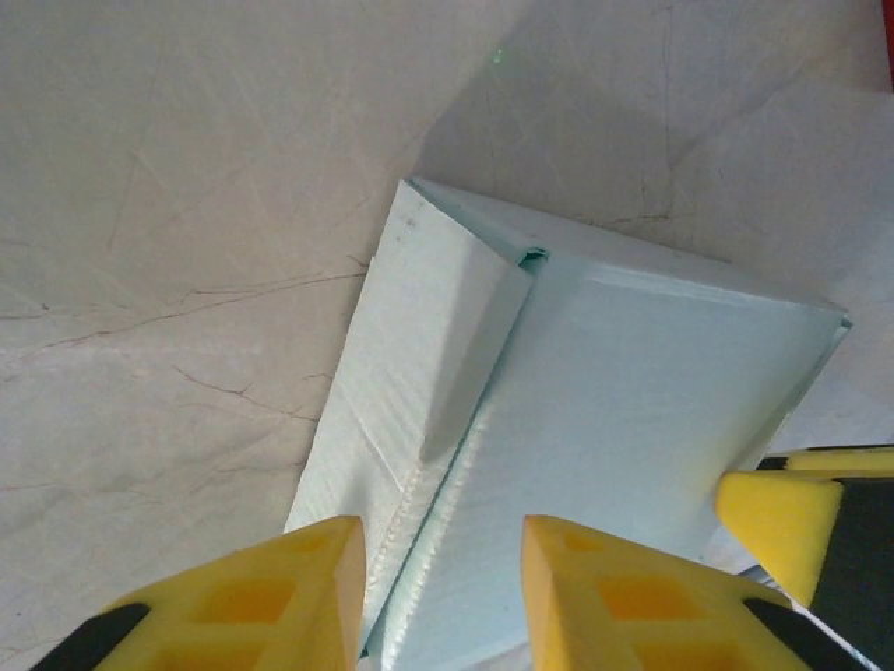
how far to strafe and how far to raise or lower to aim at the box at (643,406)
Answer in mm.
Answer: Slide 44mm to the right and 7mm up.
